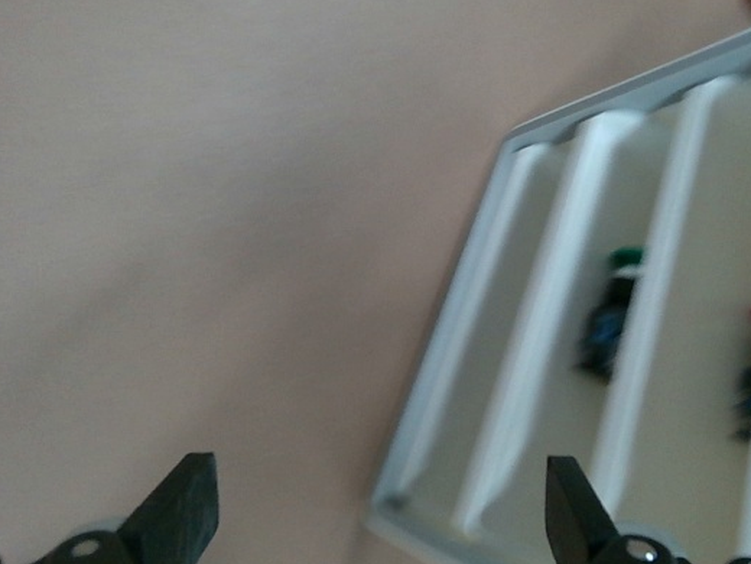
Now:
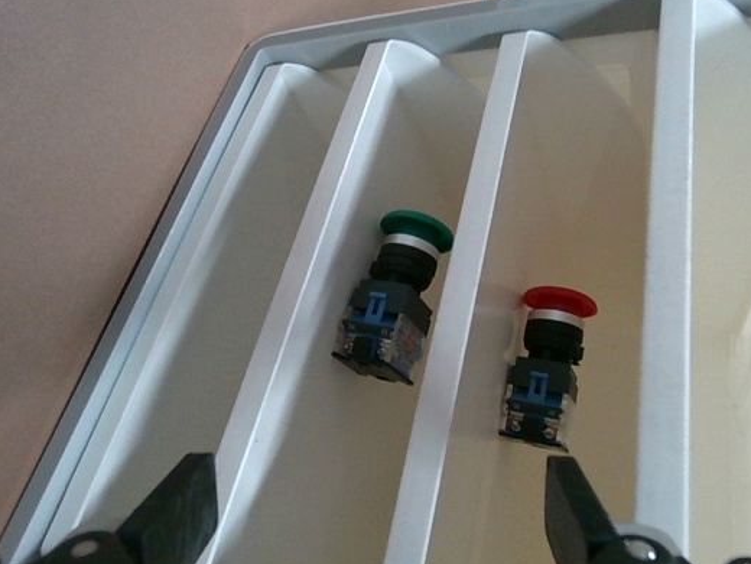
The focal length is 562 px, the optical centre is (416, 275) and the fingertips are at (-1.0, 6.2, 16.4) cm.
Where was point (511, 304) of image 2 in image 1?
[739, 317]
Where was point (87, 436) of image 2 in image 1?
[412, 418]
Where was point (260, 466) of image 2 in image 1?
[513, 446]
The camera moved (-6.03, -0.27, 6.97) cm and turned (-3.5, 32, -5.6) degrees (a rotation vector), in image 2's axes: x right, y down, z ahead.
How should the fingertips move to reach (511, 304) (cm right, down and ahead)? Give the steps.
In image 1: (739, 317)
Lens distortion: small
Without the rotation = (739, 317) rotated by (3.5, -32, 5.6) degrees = (392, 291)
Disparity in x = 392 - 511 = -119 px
Pixels from centre = 392 - 416 = -24 px
Depth = (focal length · move right - pixels from centre · move ahead) / disparity = (562 · (-6.03) - (-24) · 6.97) / (-119) = (-3388.86 - (-167.28)) / (-119) = -3221.58 / (-119) = 27.1 cm
Right of the camera = (x - centre x) · depth / focal length = (511 - 416) · 27.1 / 562 = 4.6 cm
Down from the camera = (y - centre y) · depth / focal length = (304 - 275) · 27.1 / 562 = 1.4 cm
Offset = (right, down, depth) - fingertips = (4.6, 1.4, 27.1) - (-1.0, 6.2, 16.4) = (5.6, -4.8, 10.7) cm
Between the fingers? no
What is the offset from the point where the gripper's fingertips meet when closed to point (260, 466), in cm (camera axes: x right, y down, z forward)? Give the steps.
In image 1: (513, 446)
Lens distortion: small
Without the rotation = (513, 446) rotated by (3.5, -32, 5.6) degrees = (171, 412)
Disparity in x = 171 - 260 = -89 px
Pixels from centre = 171 - 416 = -245 px
Depth = (focal length · move right - pixels from centre · move ahead) / disparity = (562 · (-6.03) - (-245) · 6.97) / (-89) = (-3388.86 - (-1707.65)) / (-89) = -1681.21 / (-89) = 18.9 cm
Right of the camera = (x - centre x) · depth / focal length = (260 - 416) · 18.9 / 562 = -5.2 cm
Down from the camera = (y - centre y) · depth / focal length = (466 - 275) · 18.9 / 562 = 6.4 cm
Offset = (right, down, depth) - fingertips = (-5.2, 6.4, 18.9) - (-1.0, 6.2, 16.4) = (-4.2, 0.2, 2.5) cm
Between the fingers? no
